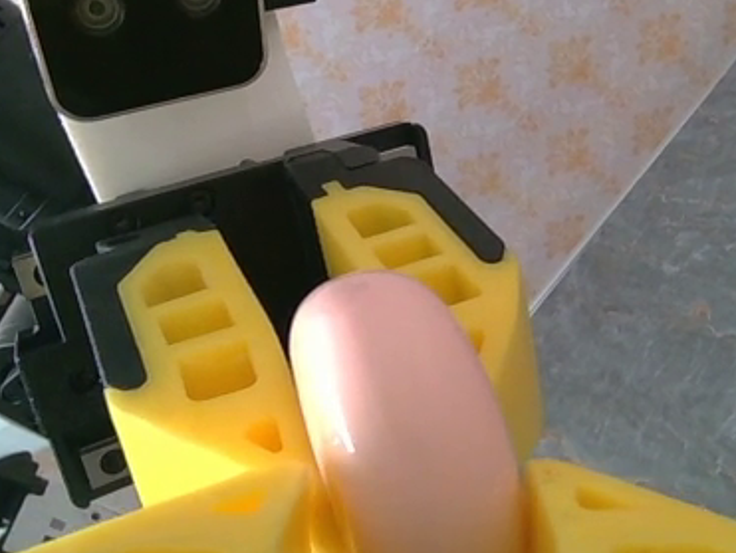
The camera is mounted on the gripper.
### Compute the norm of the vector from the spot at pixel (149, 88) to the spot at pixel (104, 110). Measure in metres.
0.009 m

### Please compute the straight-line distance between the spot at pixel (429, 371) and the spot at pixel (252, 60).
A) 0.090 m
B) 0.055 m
A

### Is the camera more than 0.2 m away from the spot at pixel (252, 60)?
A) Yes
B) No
B

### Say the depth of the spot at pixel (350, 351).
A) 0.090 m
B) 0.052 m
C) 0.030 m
A

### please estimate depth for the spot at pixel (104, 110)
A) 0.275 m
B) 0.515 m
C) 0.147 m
C

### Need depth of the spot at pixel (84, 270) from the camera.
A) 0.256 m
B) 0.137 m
B

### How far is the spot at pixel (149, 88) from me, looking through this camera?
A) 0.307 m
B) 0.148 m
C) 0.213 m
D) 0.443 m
B

